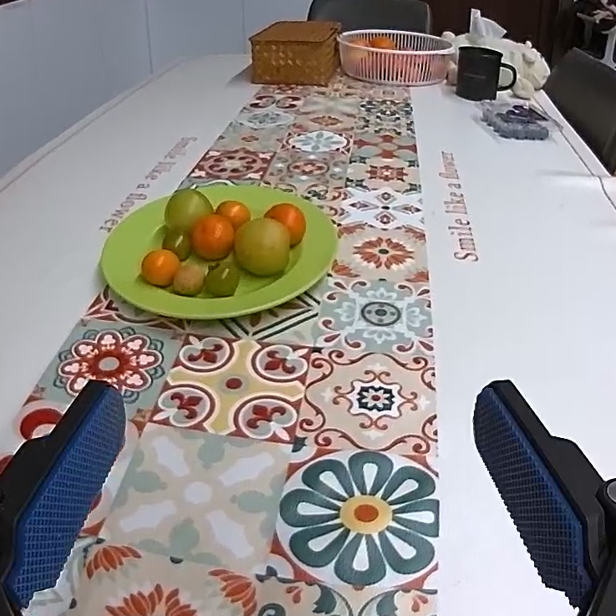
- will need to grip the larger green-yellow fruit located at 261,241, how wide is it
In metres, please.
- roughly 0.048 m
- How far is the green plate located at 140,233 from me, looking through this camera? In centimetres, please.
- Its depth is about 50.8 cm.
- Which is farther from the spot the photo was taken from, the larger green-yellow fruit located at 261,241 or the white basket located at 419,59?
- My answer is the white basket.
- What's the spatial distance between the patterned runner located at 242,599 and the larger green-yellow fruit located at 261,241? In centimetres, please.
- Around 29.0 cm.
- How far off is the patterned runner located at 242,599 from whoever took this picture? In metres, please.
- Depth: 0.224 m.
